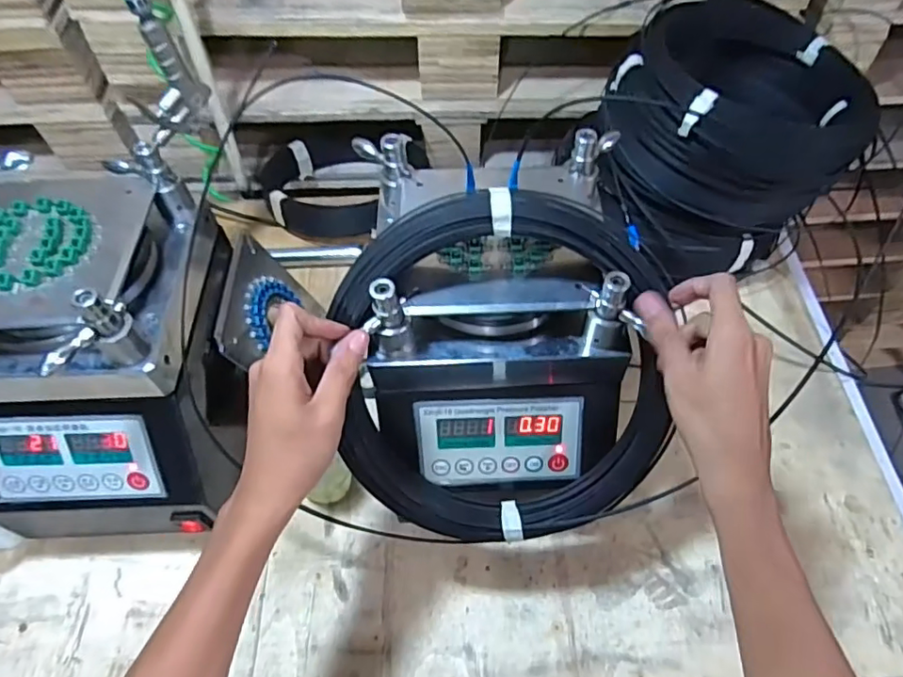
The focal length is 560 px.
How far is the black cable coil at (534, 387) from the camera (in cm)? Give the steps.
Edge pixels: (496, 188), (494, 540)
Actual span ≈ 29.7 cm
Span in the image = sqrt((496 - 494)^2 + (540 - 188)^2) = 352 px
Distance from the camera = focal length * actual span / span in the image = 560 * 29.7 / 352 = 47.2 cm
